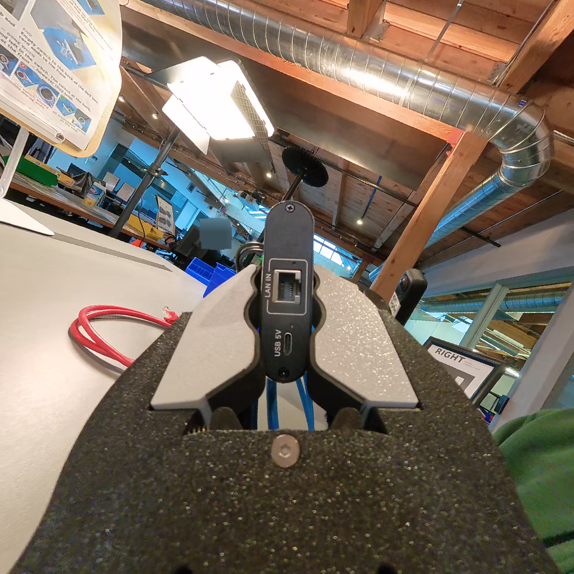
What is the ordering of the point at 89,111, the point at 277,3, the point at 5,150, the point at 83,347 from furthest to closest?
the point at 277,3, the point at 5,150, the point at 89,111, the point at 83,347

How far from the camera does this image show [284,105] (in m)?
2.468

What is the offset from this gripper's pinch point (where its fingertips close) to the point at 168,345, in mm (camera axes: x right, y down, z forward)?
(-38, 29, -65)

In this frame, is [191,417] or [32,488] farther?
[32,488]

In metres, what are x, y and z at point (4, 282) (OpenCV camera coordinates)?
(-0.270, -0.004, 0.230)

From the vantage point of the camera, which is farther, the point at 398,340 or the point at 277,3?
the point at 277,3

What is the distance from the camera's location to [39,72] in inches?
16.04

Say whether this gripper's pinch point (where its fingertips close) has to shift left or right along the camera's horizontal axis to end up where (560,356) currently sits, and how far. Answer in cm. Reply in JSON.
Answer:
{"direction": "right", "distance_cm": 193.0}

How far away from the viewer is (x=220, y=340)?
3.18 inches

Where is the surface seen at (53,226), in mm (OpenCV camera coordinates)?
(-483, -125, 499)

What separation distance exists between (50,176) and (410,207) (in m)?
4.222

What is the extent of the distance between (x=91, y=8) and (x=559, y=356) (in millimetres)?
2810

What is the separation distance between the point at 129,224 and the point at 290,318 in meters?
2.904

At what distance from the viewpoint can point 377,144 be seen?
7.374 feet

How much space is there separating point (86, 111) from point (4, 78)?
11.8 centimetres

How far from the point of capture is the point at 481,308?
9.399 feet

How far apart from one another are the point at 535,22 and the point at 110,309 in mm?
2969

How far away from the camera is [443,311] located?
446.9 cm

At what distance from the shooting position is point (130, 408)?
0.061 meters

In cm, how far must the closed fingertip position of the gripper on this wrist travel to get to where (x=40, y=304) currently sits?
25.1

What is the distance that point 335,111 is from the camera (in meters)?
2.350

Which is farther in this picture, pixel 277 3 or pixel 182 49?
pixel 182 49

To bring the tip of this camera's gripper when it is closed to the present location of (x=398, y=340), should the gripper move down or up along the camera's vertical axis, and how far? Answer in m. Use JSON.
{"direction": "down", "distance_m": 0.028}

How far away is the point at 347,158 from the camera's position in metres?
2.282

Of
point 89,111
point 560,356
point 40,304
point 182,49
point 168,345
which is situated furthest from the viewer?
point 182,49

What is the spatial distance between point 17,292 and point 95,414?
10.51 inches

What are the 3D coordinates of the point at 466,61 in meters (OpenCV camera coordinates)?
(1.467, -1.849, 1.971)
